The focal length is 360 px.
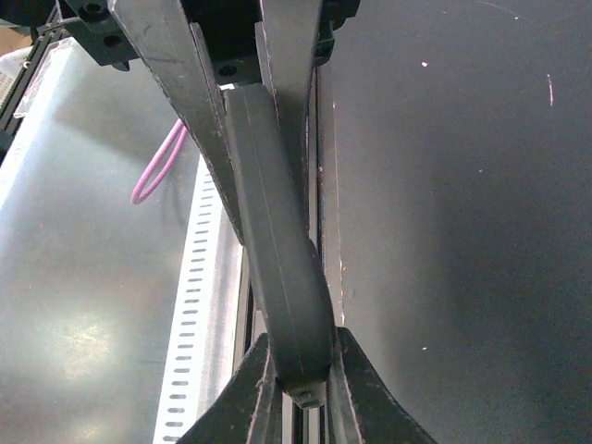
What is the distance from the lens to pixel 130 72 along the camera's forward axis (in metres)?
0.595

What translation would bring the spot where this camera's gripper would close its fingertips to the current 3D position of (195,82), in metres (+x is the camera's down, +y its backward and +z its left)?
(-0.073, -0.005, 0.030)

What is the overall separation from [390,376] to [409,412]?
2.7 centimetres

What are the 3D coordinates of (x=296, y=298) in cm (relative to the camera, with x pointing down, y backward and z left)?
(1.3, -6.4, -0.1)

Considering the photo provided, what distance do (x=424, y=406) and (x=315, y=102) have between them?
341 millimetres

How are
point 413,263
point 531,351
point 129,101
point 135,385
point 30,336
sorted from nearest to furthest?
point 531,351, point 413,263, point 135,385, point 30,336, point 129,101

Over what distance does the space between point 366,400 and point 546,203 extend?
32.4 centimetres

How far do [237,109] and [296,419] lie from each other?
0.906ft

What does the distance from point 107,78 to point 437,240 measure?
1.935 feet

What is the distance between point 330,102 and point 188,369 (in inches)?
13.01

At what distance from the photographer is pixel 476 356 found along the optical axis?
0.272 meters

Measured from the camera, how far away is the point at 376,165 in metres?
0.375

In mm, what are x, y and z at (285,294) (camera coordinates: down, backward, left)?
(13, -65, 1)

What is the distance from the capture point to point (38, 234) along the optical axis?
48.4 centimetres

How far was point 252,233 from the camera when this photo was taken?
7.2 cm

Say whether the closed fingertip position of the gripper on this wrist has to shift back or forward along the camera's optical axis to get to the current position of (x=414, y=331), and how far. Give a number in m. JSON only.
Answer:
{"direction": "forward", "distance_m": 0.198}

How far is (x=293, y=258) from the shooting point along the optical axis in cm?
6.8

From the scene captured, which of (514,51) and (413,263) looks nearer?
(413,263)

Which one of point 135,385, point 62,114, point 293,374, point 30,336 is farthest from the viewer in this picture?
point 62,114

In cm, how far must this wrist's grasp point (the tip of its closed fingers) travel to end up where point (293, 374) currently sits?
3.2

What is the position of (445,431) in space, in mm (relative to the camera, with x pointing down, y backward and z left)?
(150, -257, -110)

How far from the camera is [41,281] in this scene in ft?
1.453

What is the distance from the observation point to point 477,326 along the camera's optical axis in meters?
0.281

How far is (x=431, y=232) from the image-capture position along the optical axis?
326 millimetres

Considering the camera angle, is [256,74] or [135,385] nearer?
[256,74]

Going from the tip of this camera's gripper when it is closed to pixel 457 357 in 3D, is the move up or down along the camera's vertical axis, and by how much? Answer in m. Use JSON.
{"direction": "down", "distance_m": 0.070}

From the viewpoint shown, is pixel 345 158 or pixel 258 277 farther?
pixel 345 158
